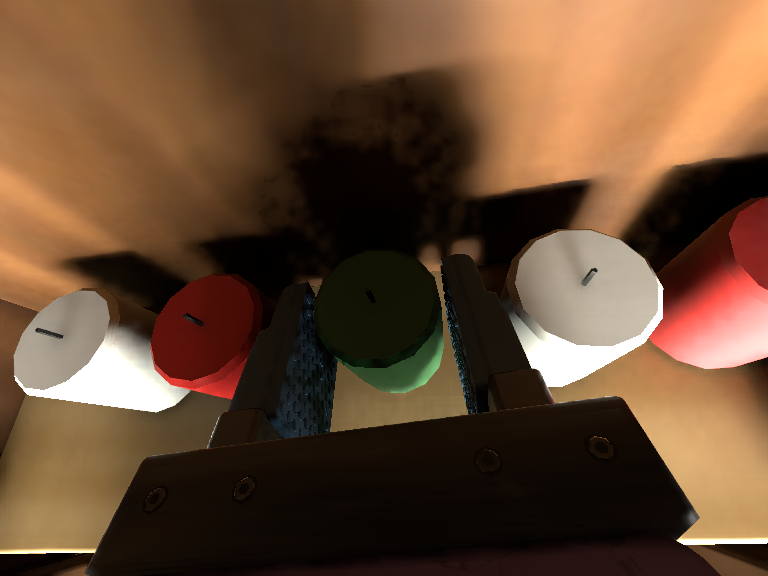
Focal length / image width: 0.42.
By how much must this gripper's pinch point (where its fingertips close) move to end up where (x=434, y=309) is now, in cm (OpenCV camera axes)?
(1.5, -0.1, -3.2)

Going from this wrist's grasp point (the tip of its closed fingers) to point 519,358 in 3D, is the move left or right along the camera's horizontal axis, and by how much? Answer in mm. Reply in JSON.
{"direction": "right", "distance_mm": 31}

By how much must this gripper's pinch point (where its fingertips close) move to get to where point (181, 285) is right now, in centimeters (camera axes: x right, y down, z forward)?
(-9.6, -0.9, 3.2)

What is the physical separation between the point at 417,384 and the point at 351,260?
56 millimetres

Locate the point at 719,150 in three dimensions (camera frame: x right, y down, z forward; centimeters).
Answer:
(10.0, -4.1, 10.2)

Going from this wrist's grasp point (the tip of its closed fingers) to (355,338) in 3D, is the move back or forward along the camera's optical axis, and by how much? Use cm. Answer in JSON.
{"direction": "back", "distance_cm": 3.2}

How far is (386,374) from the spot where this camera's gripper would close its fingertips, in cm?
3.3

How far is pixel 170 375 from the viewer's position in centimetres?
10.5

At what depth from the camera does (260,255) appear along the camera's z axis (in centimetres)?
14.2

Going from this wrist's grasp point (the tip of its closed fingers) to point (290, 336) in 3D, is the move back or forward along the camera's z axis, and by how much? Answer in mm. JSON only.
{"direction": "back", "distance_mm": 30}

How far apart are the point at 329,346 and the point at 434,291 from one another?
0.115 ft

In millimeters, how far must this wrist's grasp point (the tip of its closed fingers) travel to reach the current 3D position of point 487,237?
51

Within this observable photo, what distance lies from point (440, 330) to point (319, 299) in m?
0.041

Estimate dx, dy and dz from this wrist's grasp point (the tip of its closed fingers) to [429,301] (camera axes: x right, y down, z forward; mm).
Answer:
(13, -4, -31)

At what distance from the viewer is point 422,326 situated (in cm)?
9.7

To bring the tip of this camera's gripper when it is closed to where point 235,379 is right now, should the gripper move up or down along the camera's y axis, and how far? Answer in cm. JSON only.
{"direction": "down", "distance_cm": 2.1}

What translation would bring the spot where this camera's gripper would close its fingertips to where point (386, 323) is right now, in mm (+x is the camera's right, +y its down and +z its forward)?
(1, 3, -32)

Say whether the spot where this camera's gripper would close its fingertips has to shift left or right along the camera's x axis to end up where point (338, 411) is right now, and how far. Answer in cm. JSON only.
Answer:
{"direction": "left", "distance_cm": 1.9}

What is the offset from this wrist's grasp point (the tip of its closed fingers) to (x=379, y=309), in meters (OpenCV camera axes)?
(-0.001, -0.001, -0.029)

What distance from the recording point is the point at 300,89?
7.9 centimetres
